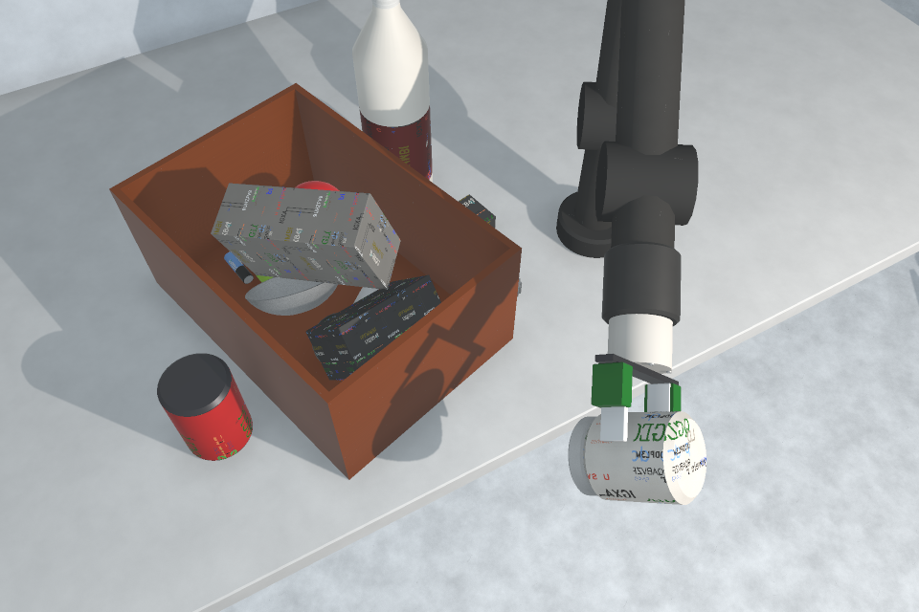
Q: Quick question, how long is the jar @ x=640, y=461? Use millimetres. Use a full sentence.
A: End to end, the jar @ x=640, y=461 spans about 114 millimeters.
Q: Please work out how wide the can @ x=205, y=405 is. Use millimetres. Use a full sentence.
A: To grasp the can @ x=205, y=405, the gripper must open about 70 millimeters.
Q: Which object has the greater depth, the battery @ x=238, y=268 or the jar @ x=640, y=461? Use a full sentence.
A: Looking at the battery @ x=238, y=268 and the jar @ x=640, y=461, the one further back is the battery.
Q: How wide is the jar @ x=640, y=461 where the fingers would close on it? Use millimetres. Use a full sentence.
A: The width across the jar @ x=640, y=461 works out to 72 millimeters.
Q: Let me know the depth of the can @ x=205, y=405. Use millimetres. Use a full sentence.
A: The distance from the camera to the can @ x=205, y=405 is 771 millimeters.
Q: Using depth, how far is the box @ x=370, y=325 from the can @ x=205, y=405? Use millimetres. Use a full sentence.
A: A string stretched from the box @ x=370, y=325 to the can @ x=205, y=405 would measure 181 millimeters.
